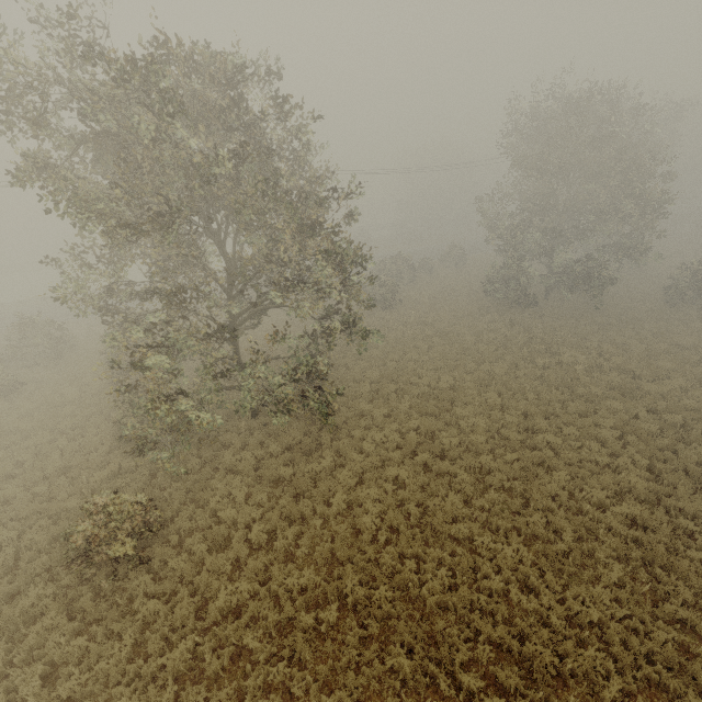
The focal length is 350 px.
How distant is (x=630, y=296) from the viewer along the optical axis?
2742 cm

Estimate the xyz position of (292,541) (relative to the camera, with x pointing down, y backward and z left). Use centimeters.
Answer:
(586, -1081, 181)

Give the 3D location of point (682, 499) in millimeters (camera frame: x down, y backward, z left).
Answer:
(4628, -10930, -10332)

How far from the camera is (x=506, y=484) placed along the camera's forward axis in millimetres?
12242

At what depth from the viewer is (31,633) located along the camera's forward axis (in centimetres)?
849

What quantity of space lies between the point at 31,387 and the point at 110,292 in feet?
37.3

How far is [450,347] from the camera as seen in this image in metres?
22.2

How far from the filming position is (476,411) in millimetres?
15945

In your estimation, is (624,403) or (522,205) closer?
(624,403)

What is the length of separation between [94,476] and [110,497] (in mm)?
4282

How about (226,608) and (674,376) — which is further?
(674,376)

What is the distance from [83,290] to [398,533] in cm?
1391

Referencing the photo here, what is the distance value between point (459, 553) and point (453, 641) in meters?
2.33

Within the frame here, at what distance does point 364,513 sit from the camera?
35.8 ft

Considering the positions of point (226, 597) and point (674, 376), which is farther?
point (674, 376)

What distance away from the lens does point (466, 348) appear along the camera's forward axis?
70.2 ft

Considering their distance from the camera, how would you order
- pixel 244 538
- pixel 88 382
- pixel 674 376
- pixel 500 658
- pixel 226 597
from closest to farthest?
1. pixel 500 658
2. pixel 226 597
3. pixel 244 538
4. pixel 674 376
5. pixel 88 382

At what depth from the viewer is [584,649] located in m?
7.61

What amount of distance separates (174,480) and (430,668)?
10.4 meters

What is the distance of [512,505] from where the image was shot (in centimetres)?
1144

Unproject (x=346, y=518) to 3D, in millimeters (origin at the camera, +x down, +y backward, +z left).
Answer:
(5533, -11609, 163)

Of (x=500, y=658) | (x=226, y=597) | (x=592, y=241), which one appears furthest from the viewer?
(x=592, y=241)

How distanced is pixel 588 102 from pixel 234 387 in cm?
2453
